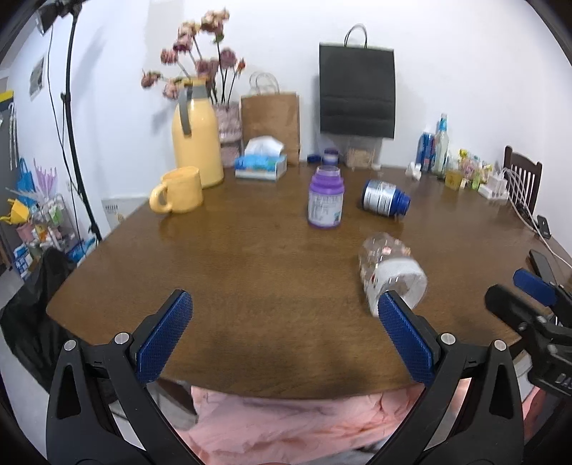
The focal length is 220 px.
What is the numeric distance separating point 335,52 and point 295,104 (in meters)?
0.24

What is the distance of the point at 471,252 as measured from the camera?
1.018 ft

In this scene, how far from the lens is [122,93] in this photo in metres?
0.68

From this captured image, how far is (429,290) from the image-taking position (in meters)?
0.25

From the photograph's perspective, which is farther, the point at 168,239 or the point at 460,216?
the point at 460,216

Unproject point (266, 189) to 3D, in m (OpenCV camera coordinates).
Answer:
(-0.047, -0.099, 0.556)

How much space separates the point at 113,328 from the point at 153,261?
137 mm

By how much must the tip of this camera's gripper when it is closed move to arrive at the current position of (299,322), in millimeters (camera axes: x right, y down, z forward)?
(16, 68, 95)

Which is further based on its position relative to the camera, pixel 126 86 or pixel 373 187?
pixel 126 86

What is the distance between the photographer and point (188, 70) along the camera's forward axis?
641 mm

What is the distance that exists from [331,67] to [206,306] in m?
0.71

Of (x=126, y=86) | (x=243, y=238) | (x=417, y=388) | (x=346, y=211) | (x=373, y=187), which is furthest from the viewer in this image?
(x=126, y=86)

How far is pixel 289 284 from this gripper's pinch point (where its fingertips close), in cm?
15.0

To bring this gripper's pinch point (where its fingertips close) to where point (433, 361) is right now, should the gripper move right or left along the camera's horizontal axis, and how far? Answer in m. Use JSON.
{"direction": "right", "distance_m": 0.053}

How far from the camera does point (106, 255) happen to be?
31.6 cm

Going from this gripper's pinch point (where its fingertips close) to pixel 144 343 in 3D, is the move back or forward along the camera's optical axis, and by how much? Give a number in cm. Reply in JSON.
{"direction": "back", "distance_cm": 7.0}

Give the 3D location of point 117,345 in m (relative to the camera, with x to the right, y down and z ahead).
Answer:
(-0.062, 0.044, 0.055)

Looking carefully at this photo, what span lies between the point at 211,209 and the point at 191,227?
3.13 inches

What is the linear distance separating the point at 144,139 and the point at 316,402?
3.627 ft

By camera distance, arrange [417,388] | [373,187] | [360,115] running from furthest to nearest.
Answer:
[360,115], [373,187], [417,388]

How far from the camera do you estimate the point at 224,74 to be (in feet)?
1.83

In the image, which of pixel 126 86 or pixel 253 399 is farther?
pixel 126 86

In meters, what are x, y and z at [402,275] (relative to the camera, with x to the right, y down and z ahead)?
(0.118, 0.048, 0.196)

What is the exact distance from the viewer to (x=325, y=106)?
0.62 m

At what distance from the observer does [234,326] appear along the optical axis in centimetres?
21.9

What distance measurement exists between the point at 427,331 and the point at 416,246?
31.9 centimetres

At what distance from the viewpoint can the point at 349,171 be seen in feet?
2.30
